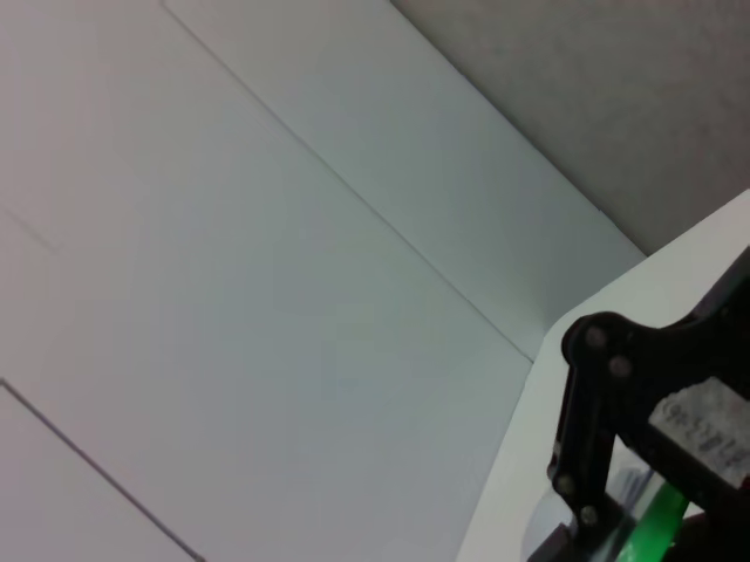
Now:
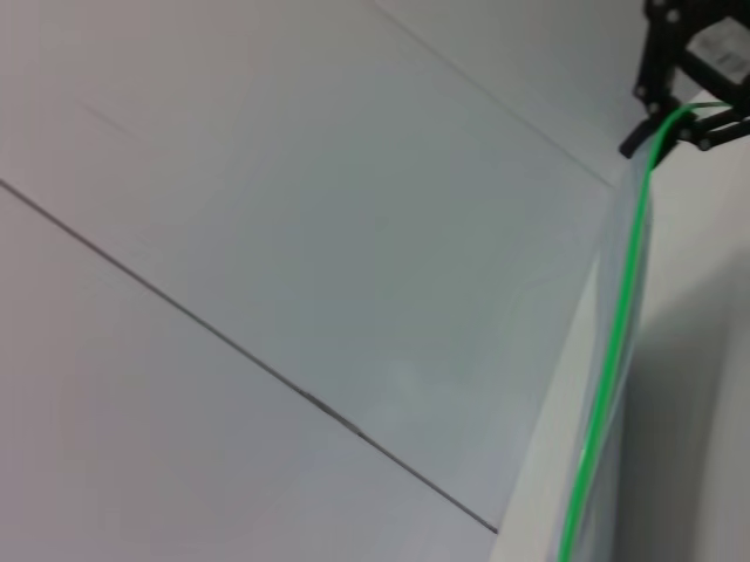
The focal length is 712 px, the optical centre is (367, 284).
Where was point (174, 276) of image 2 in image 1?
[59, 404]
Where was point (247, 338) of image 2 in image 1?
[130, 479]
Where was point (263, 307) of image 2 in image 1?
[152, 444]
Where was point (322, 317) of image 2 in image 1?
[215, 460]
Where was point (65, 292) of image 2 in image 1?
out of view
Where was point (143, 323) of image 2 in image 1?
[16, 454]
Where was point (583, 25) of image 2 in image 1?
[496, 197]
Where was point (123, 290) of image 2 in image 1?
[0, 415]
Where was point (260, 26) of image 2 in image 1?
[192, 160]
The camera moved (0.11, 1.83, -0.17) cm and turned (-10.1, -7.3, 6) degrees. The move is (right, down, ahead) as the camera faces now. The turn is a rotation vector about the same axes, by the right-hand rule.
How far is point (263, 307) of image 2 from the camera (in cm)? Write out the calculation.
In image 1: (152, 444)
Lens distortion: small
Corrected for the turn = (152, 444) rotated by (10.1, 7.3, -6) degrees = (262, 329)
Disparity in y = 329 − 307 = 22 px
Pixels from centre = 329 − 284 = 45 px
Depth = (focal length × move down − pixels from centre × move ahead) / disparity = (712 × 1.83 − 45 × (-0.17)) / 22 = (1302.96 − (-7.65)) / 22 = 1310.61 / 22 = 59.6 cm
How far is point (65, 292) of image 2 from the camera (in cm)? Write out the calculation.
In image 1: out of view, so can't triangulate
Depth ≈ 53.9 cm
